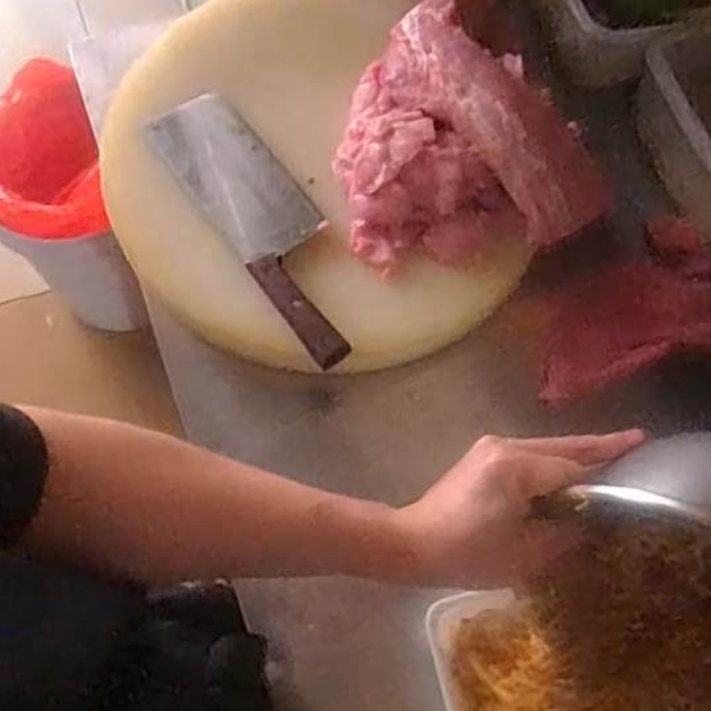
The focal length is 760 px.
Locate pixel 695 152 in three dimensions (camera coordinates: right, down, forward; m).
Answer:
(0.304, -0.182, 0.684)

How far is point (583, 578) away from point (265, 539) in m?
0.206

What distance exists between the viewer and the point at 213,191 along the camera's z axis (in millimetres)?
680

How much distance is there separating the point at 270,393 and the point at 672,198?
406 mm

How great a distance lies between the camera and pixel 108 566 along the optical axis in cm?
38.8

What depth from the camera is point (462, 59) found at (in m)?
0.642

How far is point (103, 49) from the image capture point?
77.4 centimetres

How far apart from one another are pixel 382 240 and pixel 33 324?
1.067 m

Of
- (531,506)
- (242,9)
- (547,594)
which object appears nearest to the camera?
(531,506)

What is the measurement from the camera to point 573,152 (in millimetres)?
637

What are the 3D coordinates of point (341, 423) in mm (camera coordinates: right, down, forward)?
(-12, 60, 678)

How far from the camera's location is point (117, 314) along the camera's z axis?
1504mm

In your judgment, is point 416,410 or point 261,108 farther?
point 261,108

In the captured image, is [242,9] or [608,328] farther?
[242,9]

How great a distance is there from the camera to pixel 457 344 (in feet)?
2.257

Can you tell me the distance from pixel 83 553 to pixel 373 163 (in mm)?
407

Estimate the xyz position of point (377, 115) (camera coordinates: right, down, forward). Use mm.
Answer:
(19, -214, 680)

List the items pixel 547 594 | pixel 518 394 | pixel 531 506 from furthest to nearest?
1. pixel 518 394
2. pixel 547 594
3. pixel 531 506

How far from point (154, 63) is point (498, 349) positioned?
42.8cm

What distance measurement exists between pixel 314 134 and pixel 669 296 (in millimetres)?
404

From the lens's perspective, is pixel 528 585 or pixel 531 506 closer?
pixel 531 506

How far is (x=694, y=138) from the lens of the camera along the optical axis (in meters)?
0.681

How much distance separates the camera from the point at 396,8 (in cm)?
77.8
